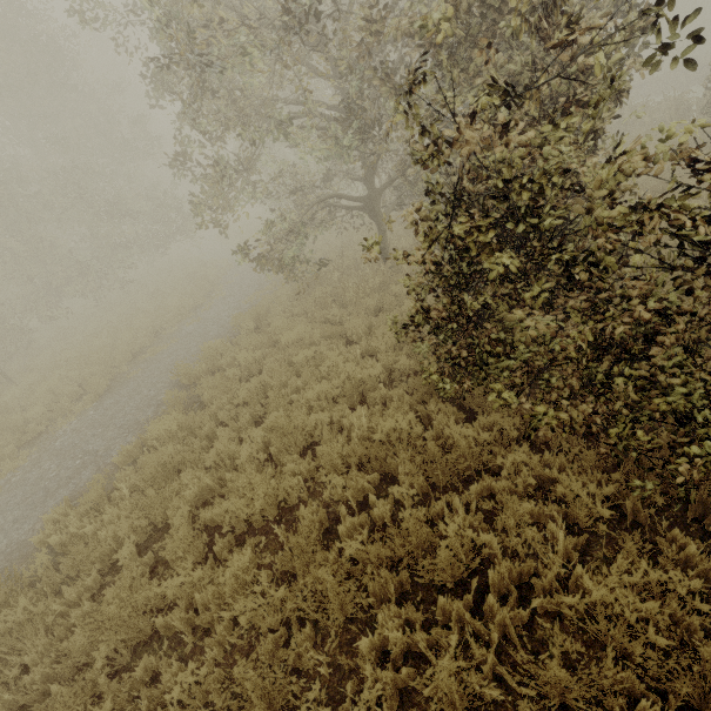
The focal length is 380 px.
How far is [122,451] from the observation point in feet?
23.8

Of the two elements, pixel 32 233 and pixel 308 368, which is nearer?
pixel 308 368

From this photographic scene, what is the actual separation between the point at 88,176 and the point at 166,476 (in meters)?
17.8

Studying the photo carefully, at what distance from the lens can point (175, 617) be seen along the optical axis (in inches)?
159

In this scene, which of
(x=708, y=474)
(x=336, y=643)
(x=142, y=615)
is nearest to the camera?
(x=708, y=474)

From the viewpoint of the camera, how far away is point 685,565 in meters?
3.31

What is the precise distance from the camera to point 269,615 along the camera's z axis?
3785mm

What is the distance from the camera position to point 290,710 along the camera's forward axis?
3352mm

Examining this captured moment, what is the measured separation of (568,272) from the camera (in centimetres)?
299

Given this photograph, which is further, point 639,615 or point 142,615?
point 142,615

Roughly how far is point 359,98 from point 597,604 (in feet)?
28.3

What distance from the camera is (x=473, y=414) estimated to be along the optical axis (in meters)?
5.79

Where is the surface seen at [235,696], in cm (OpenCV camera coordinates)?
(-112, 319, 356)

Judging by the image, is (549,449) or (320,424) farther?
(320,424)

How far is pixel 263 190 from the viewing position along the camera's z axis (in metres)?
10.3

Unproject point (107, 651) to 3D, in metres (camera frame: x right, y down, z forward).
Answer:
(-2.58, 3.09, 3.97)

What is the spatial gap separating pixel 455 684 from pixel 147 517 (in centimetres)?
490

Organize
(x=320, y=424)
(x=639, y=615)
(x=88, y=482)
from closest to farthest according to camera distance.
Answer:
(x=639, y=615) → (x=320, y=424) → (x=88, y=482)

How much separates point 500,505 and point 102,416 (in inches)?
373

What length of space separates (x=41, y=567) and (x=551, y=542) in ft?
23.1

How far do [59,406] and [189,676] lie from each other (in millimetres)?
9421

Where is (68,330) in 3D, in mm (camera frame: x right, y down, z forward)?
(-12669, -1103, 16678)

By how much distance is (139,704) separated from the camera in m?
3.43
